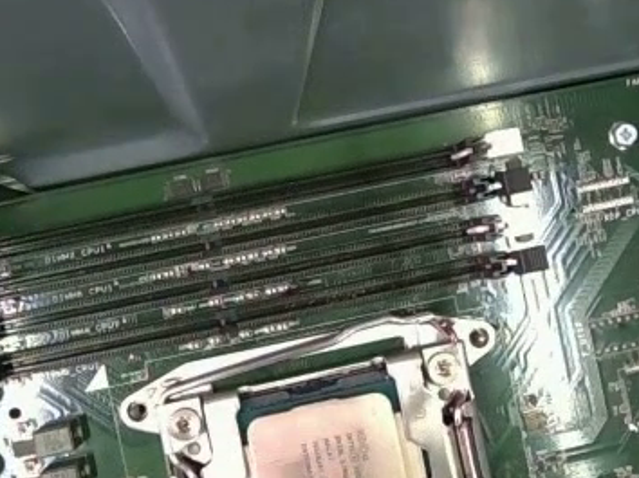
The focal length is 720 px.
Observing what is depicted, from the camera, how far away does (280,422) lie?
0.607 feet

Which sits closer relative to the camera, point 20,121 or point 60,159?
point 20,121

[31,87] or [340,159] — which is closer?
[31,87]

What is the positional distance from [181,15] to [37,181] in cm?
11.2

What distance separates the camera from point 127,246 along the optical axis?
0.19 meters

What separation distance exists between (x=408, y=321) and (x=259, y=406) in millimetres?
46

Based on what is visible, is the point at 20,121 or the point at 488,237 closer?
the point at 20,121

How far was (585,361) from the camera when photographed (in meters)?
0.20

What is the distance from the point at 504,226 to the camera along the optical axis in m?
0.19

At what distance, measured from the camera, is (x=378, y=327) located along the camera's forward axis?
0.633 feet

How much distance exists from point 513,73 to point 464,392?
3.27 inches

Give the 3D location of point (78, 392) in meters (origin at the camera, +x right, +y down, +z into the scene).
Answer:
(-0.064, 0.041, 0.188)

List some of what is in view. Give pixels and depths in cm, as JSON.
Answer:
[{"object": "seated cpu", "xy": [327, 453], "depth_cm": 18.5}, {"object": "cpu cover", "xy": [455, 426], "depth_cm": 19.1}]

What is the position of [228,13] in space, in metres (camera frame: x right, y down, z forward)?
(-0.012, -0.030, 0.096)

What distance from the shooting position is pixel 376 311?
0.19 meters

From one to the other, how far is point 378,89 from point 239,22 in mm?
68

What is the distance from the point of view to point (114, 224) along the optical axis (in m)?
0.19

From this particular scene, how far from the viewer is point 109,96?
4.96 inches
